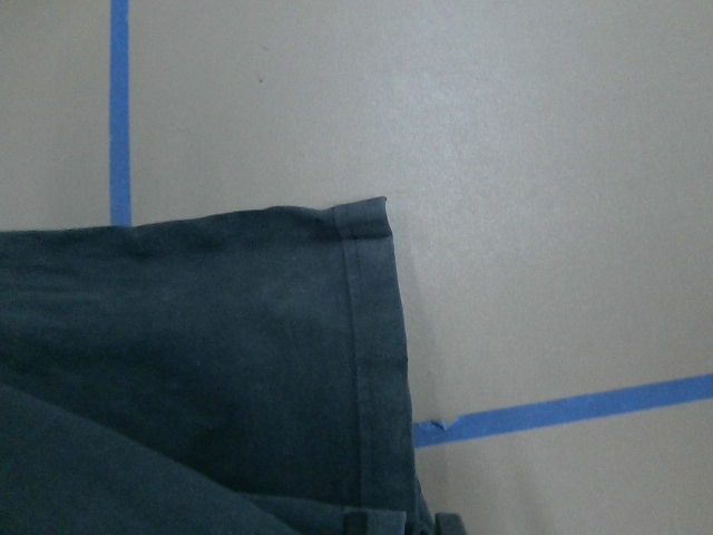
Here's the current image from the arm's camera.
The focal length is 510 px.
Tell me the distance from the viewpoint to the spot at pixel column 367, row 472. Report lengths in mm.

approximately 198 mm

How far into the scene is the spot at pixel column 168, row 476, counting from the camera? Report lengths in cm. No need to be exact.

approximately 17 cm

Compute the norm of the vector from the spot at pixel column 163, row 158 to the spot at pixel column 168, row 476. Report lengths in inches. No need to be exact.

approximately 6 in

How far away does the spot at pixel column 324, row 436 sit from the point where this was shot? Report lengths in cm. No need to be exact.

approximately 20 cm

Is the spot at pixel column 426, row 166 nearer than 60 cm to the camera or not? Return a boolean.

true

